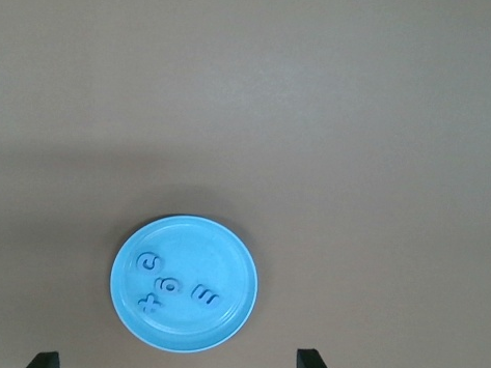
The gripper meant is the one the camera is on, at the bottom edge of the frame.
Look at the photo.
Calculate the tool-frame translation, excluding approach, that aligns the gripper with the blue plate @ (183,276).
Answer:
The gripper should go 1in left and 3in down.
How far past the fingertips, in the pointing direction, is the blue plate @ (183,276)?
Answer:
The blue plate @ (183,276): 15in.
